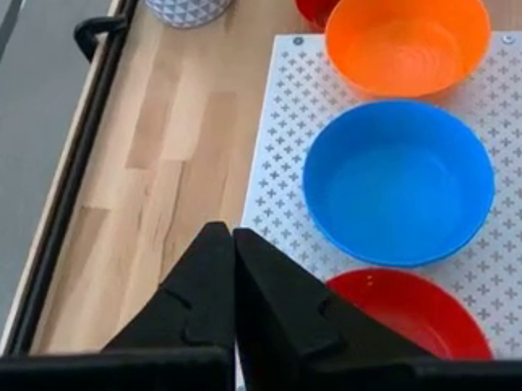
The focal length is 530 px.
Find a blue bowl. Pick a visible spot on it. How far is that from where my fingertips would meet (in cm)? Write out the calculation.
Where the fingertips would meet: pixel (238, 249), depth ~ 11.0 cm
Blue bowl: pixel (399, 176), depth ~ 38.7 cm
Ahead = object depth - fingertip depth = 38.7 - 11.0 = 27.7 cm
Right of the fingertips ~ 14.5 cm
Down from the fingertips ~ -0.6 cm
Total distance = sqrt(ahead**2 + right**2 + down**2) = sqrt(27.7**2 + 14.5**2 + (-0.6)**2) = 31.3 cm
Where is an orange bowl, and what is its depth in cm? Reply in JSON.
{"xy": [409, 23], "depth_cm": 44.4}
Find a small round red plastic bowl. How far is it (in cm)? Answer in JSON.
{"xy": [399, 297], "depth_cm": 32.9}
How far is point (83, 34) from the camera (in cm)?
73.3
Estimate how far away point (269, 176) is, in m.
0.431
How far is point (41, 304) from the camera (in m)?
0.590
